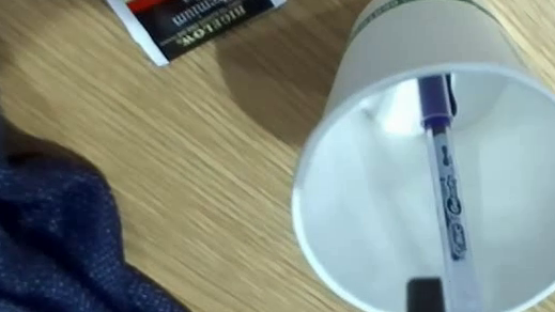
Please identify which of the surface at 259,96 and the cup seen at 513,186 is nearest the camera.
The cup seen at 513,186.
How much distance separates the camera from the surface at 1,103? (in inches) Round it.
Approx. 13 inches.
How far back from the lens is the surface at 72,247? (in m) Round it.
Approx. 0.35 meters.
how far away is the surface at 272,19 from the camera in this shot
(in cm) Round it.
Approx. 31 centimeters.
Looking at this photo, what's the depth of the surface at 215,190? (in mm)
Approx. 346 millimeters.
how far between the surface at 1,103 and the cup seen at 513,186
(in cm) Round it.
Approx. 21 centimeters.
